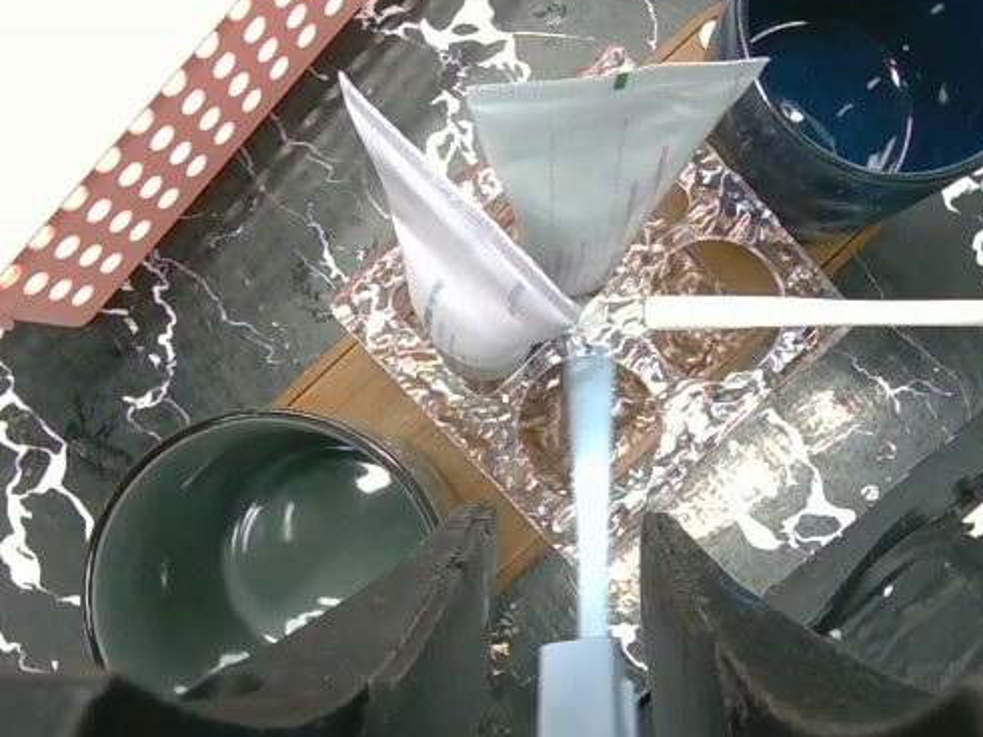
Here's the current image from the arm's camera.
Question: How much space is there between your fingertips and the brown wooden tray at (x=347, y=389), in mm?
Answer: Roughly 168 millimeters.

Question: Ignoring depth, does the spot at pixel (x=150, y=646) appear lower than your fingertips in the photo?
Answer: Yes.

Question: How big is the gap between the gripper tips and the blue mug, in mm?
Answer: Roughly 224 millimeters.

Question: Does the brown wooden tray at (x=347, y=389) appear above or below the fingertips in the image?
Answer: Above.

